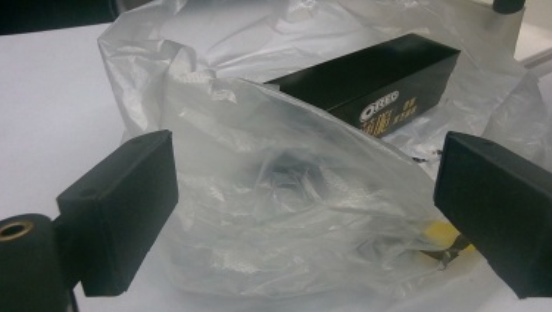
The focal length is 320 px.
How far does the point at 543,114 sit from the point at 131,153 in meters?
0.24

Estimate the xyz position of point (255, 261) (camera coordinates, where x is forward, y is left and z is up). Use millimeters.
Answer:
(158, 10, -52)

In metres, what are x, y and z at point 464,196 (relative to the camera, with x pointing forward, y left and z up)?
(0.075, -0.045, -0.010)

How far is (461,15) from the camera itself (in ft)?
1.05

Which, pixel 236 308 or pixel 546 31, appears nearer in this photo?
pixel 236 308

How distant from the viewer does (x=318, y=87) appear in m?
0.20

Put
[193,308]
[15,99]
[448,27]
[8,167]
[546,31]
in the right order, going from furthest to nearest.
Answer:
[546,31]
[448,27]
[15,99]
[8,167]
[193,308]

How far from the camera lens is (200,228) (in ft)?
0.51

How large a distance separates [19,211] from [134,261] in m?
0.16

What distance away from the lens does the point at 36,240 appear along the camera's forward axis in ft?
0.20

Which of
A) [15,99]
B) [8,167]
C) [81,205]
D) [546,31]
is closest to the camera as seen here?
[81,205]

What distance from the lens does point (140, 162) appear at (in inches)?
3.23

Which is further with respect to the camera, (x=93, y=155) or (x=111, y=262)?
(x=93, y=155)

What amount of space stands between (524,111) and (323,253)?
0.509ft

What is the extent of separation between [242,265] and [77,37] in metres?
0.36

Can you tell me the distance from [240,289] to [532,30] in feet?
1.83

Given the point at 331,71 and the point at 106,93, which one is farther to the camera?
the point at 106,93

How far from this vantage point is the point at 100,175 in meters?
0.07

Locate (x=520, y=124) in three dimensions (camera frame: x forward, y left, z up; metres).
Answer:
(0.184, -0.145, 0.019)

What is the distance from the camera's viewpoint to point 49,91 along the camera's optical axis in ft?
0.93

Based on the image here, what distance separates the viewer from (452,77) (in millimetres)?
305

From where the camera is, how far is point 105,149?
0.23 metres

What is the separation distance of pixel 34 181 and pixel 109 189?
181mm
